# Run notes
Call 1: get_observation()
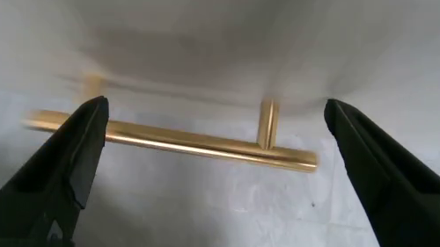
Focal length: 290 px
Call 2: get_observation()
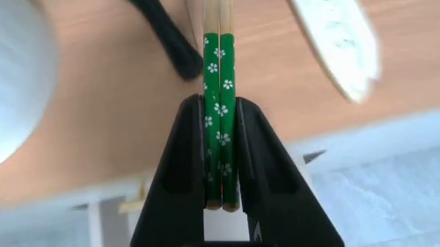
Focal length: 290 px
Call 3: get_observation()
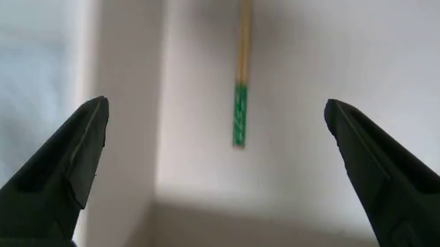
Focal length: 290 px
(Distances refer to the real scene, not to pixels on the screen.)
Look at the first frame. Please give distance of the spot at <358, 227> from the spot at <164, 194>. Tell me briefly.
Close to 38.2 cm.

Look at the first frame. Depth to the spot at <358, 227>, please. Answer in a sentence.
I'd say 58.5 cm.

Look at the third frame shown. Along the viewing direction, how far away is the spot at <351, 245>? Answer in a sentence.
The depth is 33.1 cm.

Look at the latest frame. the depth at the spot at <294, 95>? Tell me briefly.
33.1 cm or so.

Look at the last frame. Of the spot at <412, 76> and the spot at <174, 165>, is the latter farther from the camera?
yes

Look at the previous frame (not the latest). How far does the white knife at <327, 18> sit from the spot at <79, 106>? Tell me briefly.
Around 22.1 cm.

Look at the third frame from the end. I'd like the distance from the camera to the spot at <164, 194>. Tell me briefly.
Estimated at 55.0 cm.

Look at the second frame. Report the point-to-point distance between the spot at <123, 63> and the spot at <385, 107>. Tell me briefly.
About 21.3 cm apart.

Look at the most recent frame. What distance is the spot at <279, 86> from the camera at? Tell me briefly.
Somewhere near 33.3 cm.

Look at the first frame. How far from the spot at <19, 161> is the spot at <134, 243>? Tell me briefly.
Best guess: 27.7 cm.

